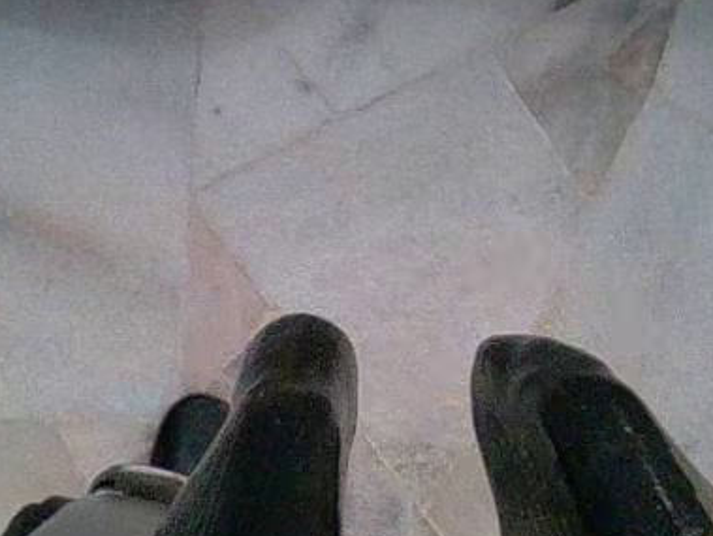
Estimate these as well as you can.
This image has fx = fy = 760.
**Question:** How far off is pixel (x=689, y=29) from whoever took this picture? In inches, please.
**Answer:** 27.9in

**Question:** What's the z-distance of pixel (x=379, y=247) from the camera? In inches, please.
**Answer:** 25.4in

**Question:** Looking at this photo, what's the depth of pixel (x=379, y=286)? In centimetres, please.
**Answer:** 64.3cm

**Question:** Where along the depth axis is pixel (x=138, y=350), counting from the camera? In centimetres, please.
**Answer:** 60.9cm

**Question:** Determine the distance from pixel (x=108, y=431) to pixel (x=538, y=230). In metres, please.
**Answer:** 0.399m

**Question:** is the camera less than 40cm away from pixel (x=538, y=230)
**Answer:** No

